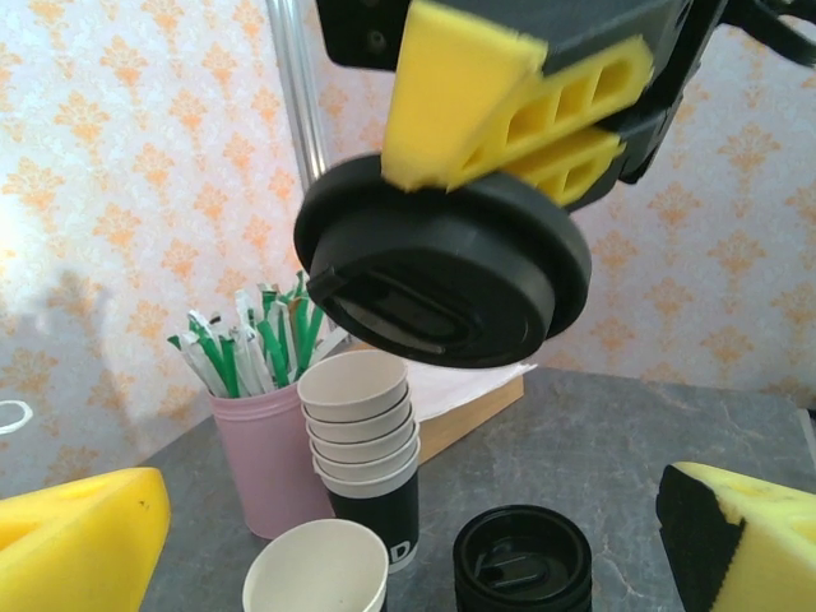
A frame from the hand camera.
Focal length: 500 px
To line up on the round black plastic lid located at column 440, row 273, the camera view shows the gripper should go up.
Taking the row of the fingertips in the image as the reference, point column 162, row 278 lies above it.
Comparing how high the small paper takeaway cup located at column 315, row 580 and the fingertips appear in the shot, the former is lower.
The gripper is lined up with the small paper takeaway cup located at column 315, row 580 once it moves 5.9 centimeters left and 22.8 centimeters down.
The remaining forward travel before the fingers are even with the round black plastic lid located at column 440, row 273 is 4.5 centimeters.
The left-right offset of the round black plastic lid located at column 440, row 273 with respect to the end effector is 0.8 centimeters right.
